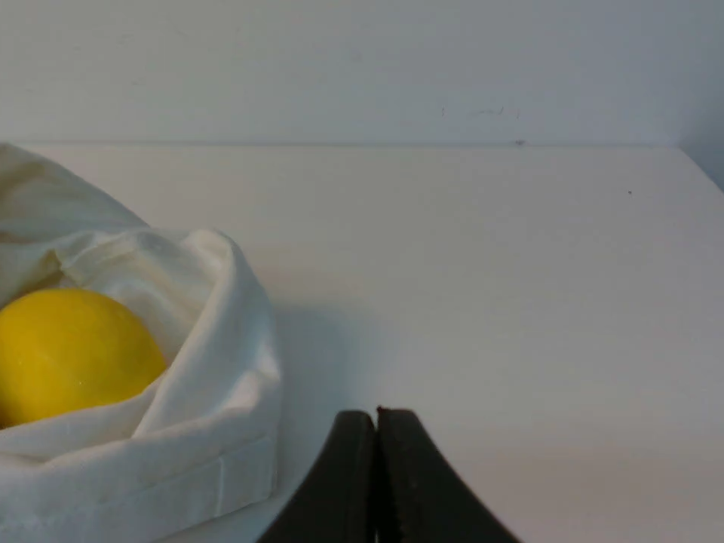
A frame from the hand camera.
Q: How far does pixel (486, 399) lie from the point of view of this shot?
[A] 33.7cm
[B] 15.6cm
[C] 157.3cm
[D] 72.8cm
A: [A] 33.7cm
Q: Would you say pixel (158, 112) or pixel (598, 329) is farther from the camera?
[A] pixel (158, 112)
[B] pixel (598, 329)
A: [A] pixel (158, 112)
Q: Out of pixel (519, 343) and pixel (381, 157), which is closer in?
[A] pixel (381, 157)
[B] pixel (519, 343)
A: [B] pixel (519, 343)
